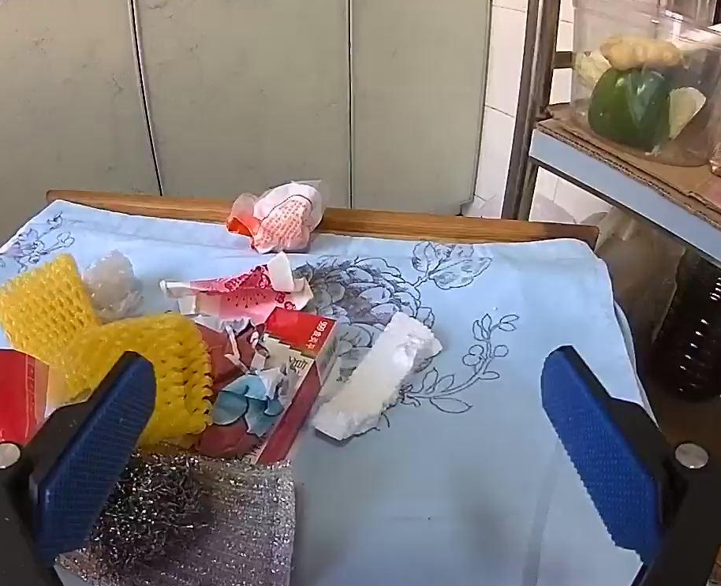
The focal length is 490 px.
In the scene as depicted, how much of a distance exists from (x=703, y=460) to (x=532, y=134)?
535 millimetres

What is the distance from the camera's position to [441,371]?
285 mm

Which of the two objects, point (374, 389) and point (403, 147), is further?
point (403, 147)

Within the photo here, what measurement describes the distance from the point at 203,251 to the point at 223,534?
24.3cm

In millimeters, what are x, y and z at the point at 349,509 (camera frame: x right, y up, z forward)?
(-5, -103, 215)

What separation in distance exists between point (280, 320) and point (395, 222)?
153 millimetres

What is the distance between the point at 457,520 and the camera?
0.208 metres

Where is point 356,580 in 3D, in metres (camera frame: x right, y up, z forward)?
(-0.001, -0.126, 0.185)

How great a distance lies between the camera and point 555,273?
32.6 cm

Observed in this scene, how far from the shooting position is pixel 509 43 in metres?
0.963

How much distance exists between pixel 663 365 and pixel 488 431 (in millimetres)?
632

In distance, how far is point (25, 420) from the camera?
16.1cm

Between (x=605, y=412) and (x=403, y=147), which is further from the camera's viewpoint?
(x=403, y=147)

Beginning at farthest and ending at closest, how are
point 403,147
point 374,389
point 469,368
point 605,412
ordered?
point 403,147, point 469,368, point 374,389, point 605,412

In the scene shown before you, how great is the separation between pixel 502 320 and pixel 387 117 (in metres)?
0.780

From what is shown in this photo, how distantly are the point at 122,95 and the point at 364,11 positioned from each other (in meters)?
0.476

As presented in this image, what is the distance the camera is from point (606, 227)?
58.5 centimetres

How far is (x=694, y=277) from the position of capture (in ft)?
2.019

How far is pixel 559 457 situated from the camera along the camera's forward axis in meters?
0.231

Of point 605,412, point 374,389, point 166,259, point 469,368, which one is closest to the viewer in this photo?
point 605,412

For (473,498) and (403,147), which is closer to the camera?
(473,498)

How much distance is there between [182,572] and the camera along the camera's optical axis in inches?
6.64

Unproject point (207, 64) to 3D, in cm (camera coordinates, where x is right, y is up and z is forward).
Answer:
(-26.1, 38.0, 72.5)
